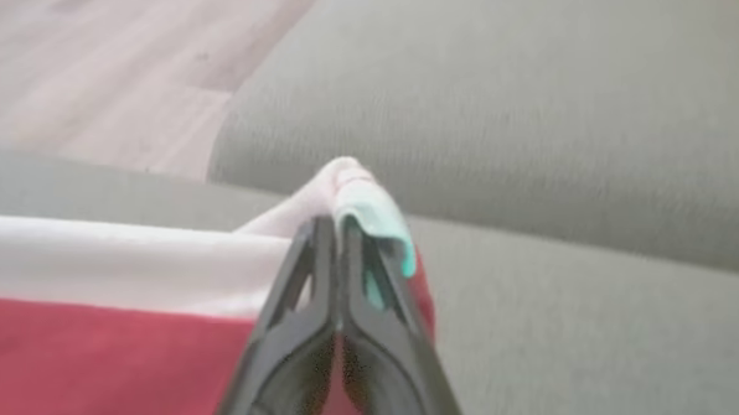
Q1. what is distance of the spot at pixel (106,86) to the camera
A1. roughly 129 cm

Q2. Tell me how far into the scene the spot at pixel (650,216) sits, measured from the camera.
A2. roughly 47 cm

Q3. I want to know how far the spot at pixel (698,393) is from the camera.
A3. roughly 28 cm

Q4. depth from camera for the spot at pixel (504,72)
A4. roughly 55 cm

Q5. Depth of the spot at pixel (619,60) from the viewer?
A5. roughly 57 cm

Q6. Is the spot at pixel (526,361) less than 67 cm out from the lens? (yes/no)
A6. yes

